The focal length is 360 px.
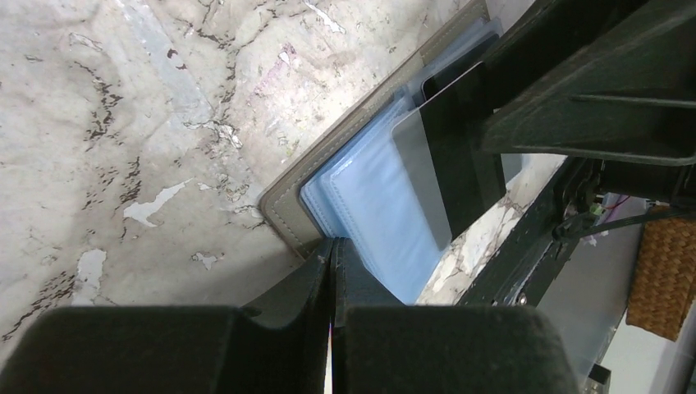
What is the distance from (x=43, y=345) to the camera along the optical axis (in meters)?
0.031

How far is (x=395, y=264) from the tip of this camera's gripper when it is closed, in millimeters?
40

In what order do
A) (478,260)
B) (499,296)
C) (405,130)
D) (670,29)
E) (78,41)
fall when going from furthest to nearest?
(499,296)
(478,260)
(405,130)
(670,29)
(78,41)

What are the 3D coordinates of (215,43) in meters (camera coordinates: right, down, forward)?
(-0.041, -0.048, 0.107)

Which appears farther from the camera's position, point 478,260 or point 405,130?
point 478,260

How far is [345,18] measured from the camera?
13.5 cm

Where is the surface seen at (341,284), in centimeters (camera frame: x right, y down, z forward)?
(-0.3, 2.2, 9.4)

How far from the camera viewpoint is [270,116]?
0.124 metres

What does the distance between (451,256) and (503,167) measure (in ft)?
0.210

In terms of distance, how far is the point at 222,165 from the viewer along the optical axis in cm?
11.7

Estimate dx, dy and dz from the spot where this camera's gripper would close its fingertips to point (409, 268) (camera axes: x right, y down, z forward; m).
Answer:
(0.037, 0.016, 0.034)

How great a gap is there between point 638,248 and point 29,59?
86.9 centimetres

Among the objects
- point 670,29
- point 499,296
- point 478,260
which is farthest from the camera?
point 499,296

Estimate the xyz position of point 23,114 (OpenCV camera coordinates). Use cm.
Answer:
(-7.7, -2.0, 8.3)

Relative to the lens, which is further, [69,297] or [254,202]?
[254,202]

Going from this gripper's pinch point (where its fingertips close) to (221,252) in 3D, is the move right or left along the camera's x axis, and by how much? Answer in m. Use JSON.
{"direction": "left", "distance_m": 0.038}

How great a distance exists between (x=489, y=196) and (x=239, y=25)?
157 mm

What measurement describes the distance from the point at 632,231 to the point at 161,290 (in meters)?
0.726

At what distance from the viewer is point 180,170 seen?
108 mm

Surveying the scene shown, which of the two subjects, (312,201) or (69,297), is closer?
(69,297)

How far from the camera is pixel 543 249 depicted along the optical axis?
33.3 cm

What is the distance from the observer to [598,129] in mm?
135

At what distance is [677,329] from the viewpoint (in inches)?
26.42

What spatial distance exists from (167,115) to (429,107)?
10.4 cm

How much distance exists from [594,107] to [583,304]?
45.9 centimetres

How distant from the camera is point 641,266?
2.202 ft

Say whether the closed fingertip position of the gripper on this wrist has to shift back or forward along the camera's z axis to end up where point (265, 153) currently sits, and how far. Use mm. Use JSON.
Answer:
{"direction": "back", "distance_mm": 23}
